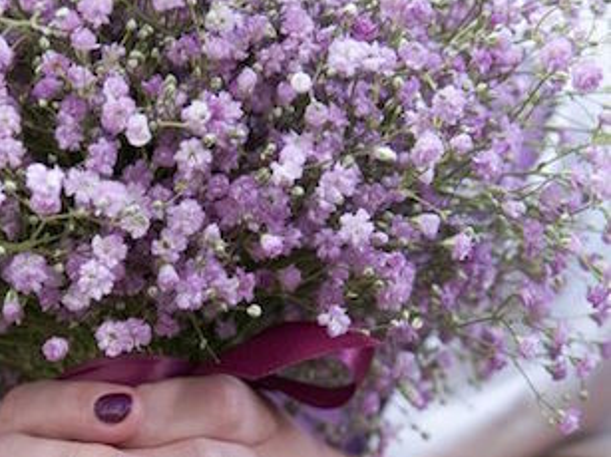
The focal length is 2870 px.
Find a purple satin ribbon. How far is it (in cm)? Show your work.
Pixel: (255, 362)
Edge pixels: (64, 374), (371, 358)
Size in the image = sqrt((371 - 64)**2 + (374 - 358)**2) = 307 px
Physical size ~ 9.0 cm
Distance = focal length * physical size / size in the image = 2870 * 9.0 / 307 = 84.1 cm
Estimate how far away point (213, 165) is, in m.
0.795
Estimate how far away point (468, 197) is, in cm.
82.0
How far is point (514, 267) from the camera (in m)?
0.850
